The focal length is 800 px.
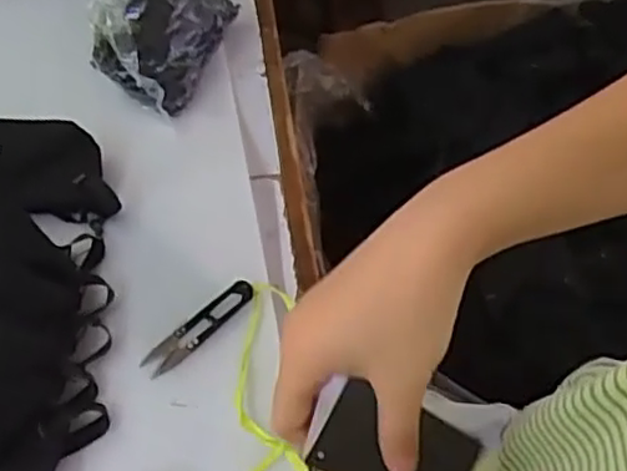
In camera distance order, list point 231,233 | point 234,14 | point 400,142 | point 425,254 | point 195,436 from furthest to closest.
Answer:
point 400,142 → point 234,14 → point 231,233 → point 195,436 → point 425,254

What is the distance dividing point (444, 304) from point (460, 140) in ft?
2.336

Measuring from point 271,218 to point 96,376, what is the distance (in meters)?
0.206

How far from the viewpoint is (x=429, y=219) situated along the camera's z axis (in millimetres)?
337

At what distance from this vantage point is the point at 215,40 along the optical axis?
31.02 inches

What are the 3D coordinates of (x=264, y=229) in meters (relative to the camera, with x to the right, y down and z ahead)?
(-0.042, -0.005, 0.681)

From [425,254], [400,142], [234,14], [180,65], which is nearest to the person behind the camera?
[425,254]

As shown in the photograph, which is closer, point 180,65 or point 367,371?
point 367,371

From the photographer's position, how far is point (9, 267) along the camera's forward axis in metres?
0.558

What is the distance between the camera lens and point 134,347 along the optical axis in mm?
593

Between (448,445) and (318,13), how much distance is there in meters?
1.657

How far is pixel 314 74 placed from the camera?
1.094m

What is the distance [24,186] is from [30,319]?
159mm

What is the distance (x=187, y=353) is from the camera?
23.34 inches

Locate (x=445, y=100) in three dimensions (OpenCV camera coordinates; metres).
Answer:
(0.172, -0.176, 1.054)

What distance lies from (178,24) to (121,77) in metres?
0.074

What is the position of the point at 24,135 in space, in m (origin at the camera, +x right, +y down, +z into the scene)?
(-0.249, -0.087, 0.676)

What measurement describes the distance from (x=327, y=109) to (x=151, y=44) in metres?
0.426

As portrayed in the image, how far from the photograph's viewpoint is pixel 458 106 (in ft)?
3.447

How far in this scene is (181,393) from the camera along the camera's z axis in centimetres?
57.4

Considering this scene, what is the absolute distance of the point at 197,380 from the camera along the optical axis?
58.0 centimetres

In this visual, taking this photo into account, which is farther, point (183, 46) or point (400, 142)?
point (400, 142)

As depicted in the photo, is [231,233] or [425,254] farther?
[231,233]
